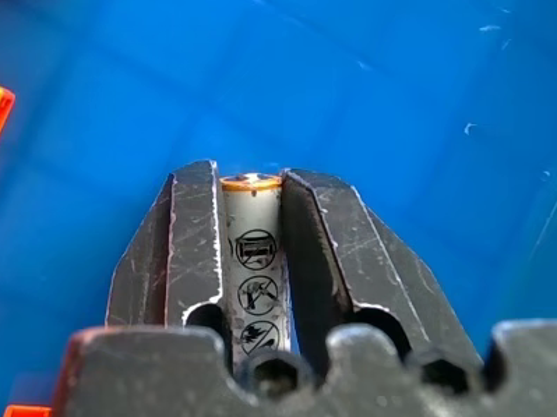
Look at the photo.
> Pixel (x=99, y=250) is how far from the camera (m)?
0.123 m
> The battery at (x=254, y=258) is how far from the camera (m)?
0.104 m
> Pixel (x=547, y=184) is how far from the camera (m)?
0.165 m
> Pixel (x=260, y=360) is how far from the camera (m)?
0.057 m
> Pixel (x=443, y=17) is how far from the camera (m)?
0.149 m
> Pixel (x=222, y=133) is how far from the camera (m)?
0.130 m
